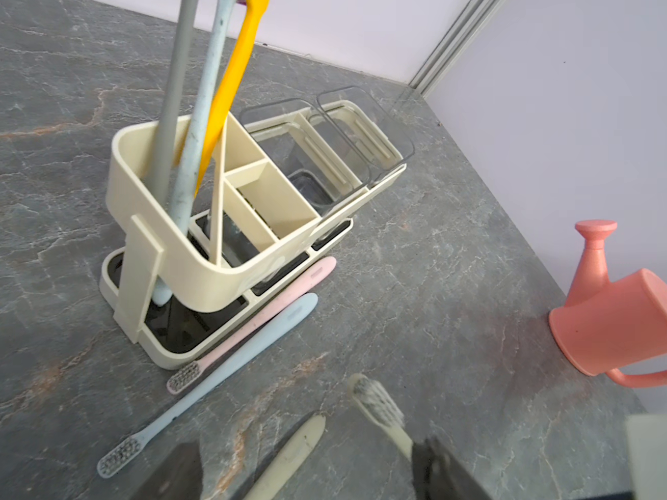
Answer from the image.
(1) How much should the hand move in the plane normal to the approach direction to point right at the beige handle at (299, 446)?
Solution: 2 millimetres to the left, 112 millimetres down.
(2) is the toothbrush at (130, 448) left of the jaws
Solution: yes
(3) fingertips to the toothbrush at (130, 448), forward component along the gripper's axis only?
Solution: Approximately 57 millimetres.
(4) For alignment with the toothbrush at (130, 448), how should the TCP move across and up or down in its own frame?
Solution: 89 millimetres to the left, 71 millimetres down.
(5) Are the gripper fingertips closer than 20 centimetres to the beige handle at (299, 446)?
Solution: yes
